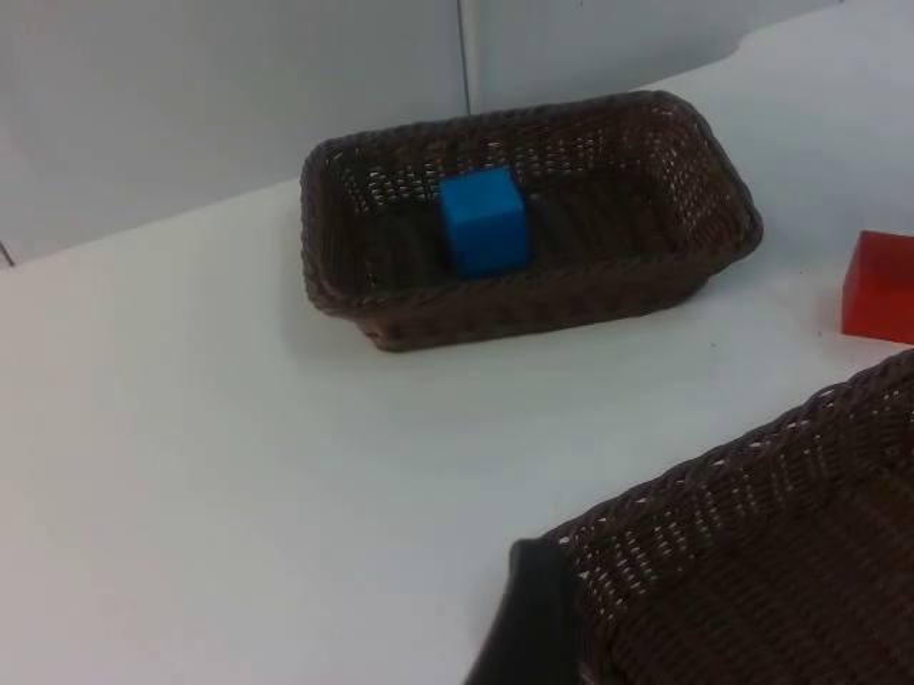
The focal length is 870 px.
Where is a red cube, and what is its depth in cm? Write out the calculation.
Position in the image: (881, 286)
Edges: (877, 231), (877, 338)
Apparent size = 338 - 231 = 107 px
True size ≈ 6.9 cm
Depth = focal length · true size / apparent size = 870 · 6.9 / 107 = 56.1 cm
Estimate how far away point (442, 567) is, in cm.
48.9
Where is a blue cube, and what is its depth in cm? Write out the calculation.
Position in the image: (484, 220)
Edges: (445, 230), (525, 215)
Apparent size = √((525 - 445)² + (230 - 215)²) = 81 px
True size ≈ 5.5 cm
Depth = focal length · true size / apparent size = 870 · 5.5 / 81 = 59.1 cm
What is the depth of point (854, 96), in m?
0.76
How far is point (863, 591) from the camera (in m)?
0.45
